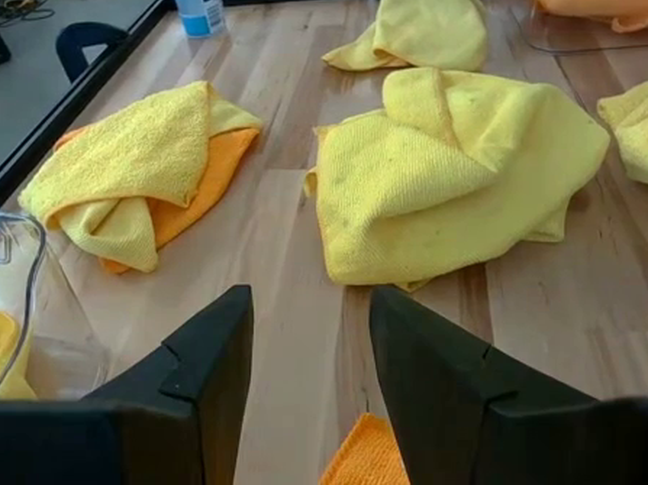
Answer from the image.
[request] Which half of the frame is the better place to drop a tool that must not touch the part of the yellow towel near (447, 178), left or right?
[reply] Left.
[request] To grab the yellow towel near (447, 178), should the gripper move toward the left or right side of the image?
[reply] Right.
